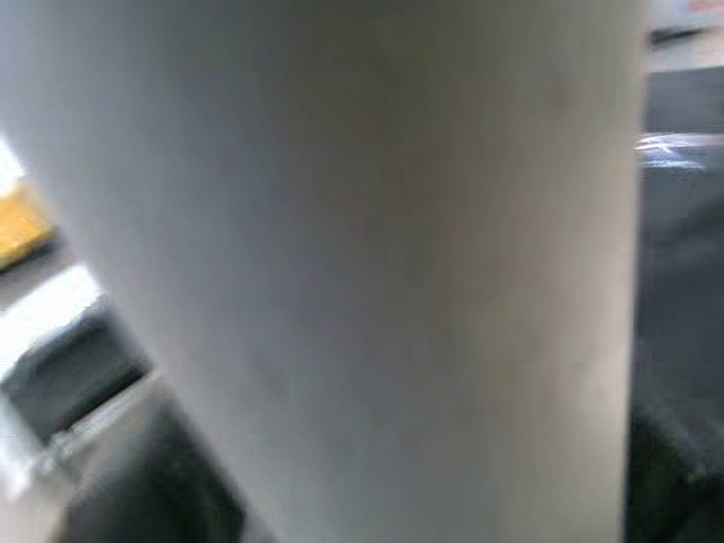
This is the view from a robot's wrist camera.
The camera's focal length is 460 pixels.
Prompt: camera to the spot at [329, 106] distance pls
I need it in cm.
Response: Roughly 3.2 centimeters from the viewpoint.

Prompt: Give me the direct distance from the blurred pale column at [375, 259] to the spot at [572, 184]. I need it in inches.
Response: roughly 0.7 inches

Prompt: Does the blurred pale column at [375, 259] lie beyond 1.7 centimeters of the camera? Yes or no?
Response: Yes.

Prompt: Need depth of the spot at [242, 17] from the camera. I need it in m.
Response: About 0.031 meters from the camera.

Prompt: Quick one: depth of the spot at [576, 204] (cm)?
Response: It's roughly 4.1 centimeters from the lens.

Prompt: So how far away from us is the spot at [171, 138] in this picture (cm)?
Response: Maybe 3.5 centimeters.

